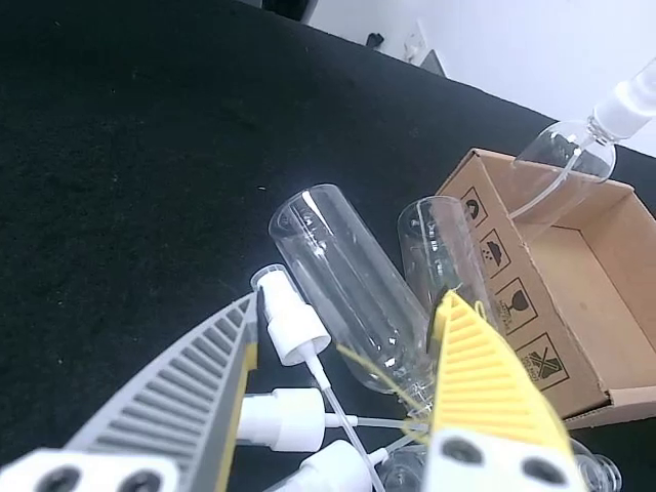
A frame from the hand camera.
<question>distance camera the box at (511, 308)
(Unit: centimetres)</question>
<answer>Around 25.3 cm</answer>
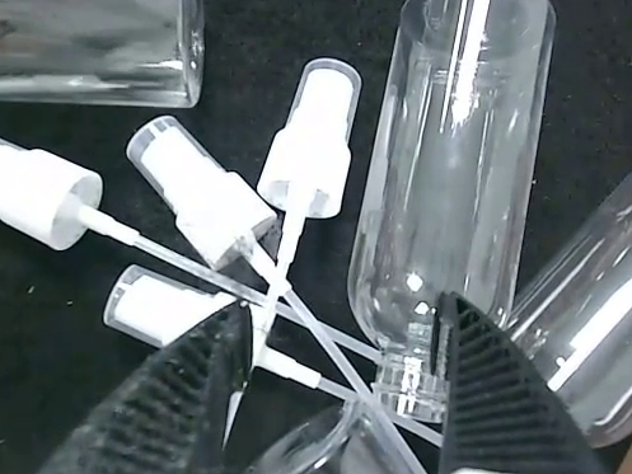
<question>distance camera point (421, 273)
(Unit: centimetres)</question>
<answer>Around 15.0 cm</answer>
